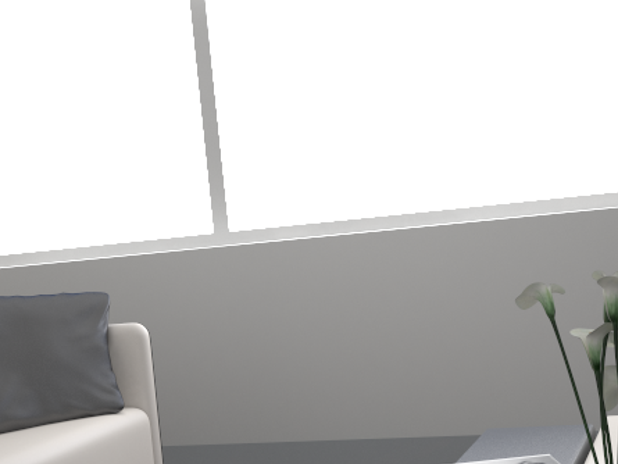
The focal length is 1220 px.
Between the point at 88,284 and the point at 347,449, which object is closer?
the point at 347,449

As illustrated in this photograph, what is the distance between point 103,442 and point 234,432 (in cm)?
160

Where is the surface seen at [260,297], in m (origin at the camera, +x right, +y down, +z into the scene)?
(-0.21, 0.29, 5.34)

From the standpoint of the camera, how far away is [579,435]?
3233mm

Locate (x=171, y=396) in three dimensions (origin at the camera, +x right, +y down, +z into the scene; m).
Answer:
(-0.62, 0.74, 5.52)

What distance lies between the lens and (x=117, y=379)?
13.9 ft

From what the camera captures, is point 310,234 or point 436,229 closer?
point 436,229

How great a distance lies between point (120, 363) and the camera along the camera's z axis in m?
4.22

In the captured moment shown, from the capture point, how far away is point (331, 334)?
5231 mm

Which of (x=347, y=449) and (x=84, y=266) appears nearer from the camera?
(x=347, y=449)

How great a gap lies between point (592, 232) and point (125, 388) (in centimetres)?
192

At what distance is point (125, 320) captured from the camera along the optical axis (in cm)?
558

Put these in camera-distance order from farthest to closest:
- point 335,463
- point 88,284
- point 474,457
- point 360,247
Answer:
point 88,284
point 360,247
point 335,463
point 474,457

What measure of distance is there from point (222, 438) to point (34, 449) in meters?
1.96

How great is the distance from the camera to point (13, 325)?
4.11 metres

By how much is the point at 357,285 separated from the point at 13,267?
1.71m

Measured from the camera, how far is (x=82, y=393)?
13.3 ft

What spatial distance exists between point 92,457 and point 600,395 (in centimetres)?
195

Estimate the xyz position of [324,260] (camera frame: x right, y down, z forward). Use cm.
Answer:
(7, 12, 523)

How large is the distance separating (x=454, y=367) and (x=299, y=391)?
0.70 metres

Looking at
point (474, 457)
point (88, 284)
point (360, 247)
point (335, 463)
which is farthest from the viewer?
point (88, 284)

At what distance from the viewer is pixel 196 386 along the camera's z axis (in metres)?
5.47

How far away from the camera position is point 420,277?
5.08 meters
